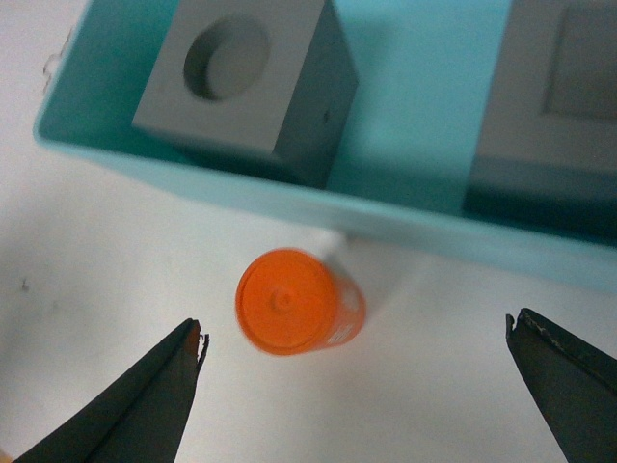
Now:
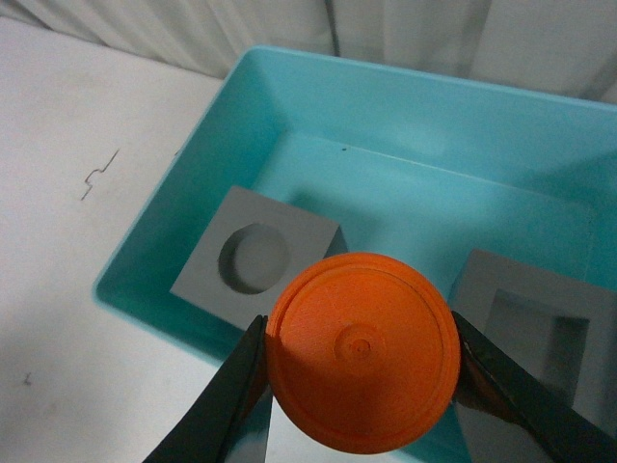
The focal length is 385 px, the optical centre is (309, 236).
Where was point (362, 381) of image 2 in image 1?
moved
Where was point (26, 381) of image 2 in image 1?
[23, 286]
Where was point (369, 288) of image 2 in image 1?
moved
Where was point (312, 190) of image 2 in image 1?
hidden
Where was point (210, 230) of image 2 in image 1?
[170, 42]
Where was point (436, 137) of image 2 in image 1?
out of view
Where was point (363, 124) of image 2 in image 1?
out of view
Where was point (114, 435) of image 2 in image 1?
[121, 322]
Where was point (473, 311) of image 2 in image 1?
[531, 48]
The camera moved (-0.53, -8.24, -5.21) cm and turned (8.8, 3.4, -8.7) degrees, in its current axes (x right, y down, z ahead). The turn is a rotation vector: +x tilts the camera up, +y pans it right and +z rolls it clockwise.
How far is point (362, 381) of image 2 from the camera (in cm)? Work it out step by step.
Match in image 1: it moved, so can't triangulate
Estimated depth ≈ 8.6 cm
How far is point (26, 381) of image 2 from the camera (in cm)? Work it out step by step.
Match in image 1: (23, 286)
Lens distortion: small
Without the rotation = (23, 286) rotated by (-8.8, -3.4, 8.7) degrees = (-31, 302)
Disparity in y = 302 - 381 = -79 px
Pixels from centre = 302 - 236 = 66 px
Depth = (focal length * move down - pixels from centre * move ahead) / disparity = (385 * (-8.24) - 66 * (-5.21)) / (-79) = (-3172.4 - (-343.86)) / (-79) = -2828.54 / (-79) = 35.8 cm
